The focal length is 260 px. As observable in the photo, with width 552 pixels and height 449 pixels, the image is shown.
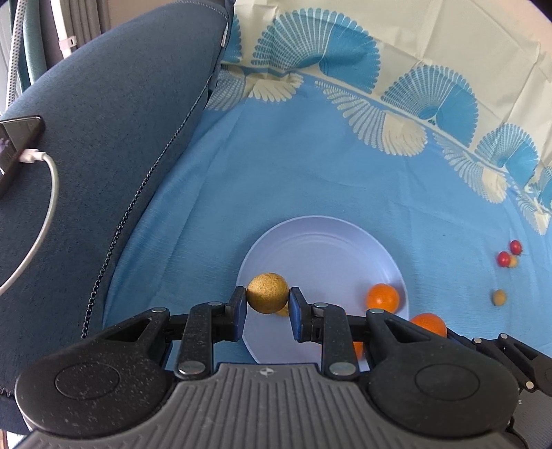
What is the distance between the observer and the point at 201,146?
0.322 m

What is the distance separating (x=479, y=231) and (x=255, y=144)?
1.411 feet

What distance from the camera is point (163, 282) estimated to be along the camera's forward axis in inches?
9.62

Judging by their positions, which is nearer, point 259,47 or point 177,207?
point 177,207

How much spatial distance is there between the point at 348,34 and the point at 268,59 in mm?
163

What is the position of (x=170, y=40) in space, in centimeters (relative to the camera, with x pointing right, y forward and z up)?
(-13.3, 25.7, 25.7)

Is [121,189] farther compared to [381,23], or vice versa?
[381,23]

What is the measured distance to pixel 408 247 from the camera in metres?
0.319

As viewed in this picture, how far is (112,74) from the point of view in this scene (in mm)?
188

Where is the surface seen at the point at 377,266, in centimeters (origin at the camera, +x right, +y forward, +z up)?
(12.8, 28.2, -4.1)

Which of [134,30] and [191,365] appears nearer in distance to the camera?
[191,365]

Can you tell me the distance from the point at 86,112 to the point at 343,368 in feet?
0.817

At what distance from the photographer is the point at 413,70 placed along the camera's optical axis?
385 mm

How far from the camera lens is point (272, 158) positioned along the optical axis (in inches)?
13.63

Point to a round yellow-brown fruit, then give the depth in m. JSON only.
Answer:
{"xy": [268, 292], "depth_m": 0.131}

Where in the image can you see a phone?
(13, 148)

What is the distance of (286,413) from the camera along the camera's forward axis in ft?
0.148

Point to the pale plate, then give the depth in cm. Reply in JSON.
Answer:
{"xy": [317, 241], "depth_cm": 28.6}

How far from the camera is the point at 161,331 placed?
80 mm

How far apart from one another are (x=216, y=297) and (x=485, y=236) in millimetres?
480
